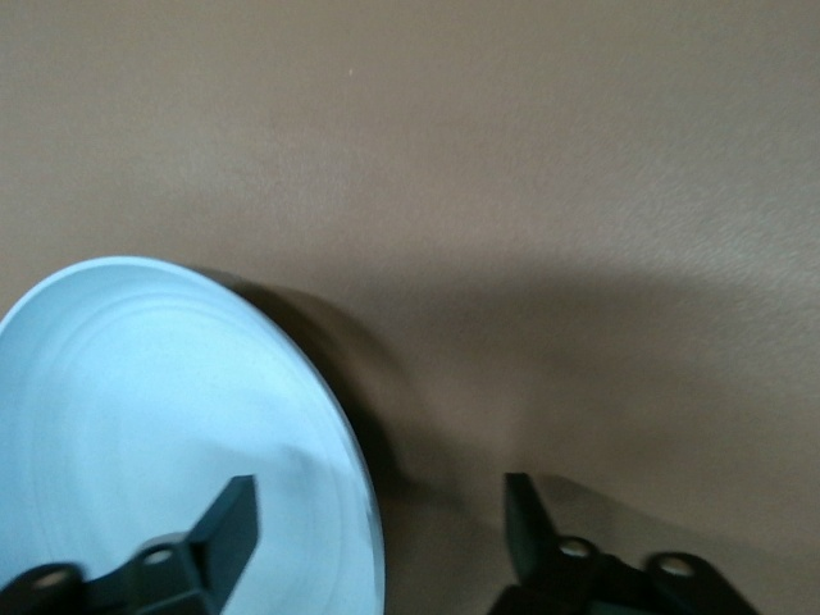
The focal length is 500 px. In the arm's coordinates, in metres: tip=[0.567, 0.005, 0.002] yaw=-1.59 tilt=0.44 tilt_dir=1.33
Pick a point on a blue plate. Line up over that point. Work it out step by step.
Blue plate: pixel (155, 410)
Where the gripper would land: (380, 489)
Gap right in the image ~ -0.106 m
Gap up in the image ~ 0.017 m
Image right, in the arm's axes = (cos(yaw), sin(yaw)) = (cos(-1.59), sin(-1.59)) = (-0.019, -1.000)
Image up, in the arm's axes = (-sin(yaw), cos(yaw)) = (1.000, -0.019)
Move = gap right * image right + gap up * image up = -0.106 * (-0.019, -1.000) + 0.017 * (1.000, -0.019) = (0.019, 0.106) m
New position = tip + move = (0.567, 0.005) + (0.019, 0.106) = (0.586, 0.111) m
Length of the move = sqrt(0.019**2 + 0.106**2) = 0.108 m
Lined up before moving (within 0.02 m)? 0.108 >= 0.02, so no
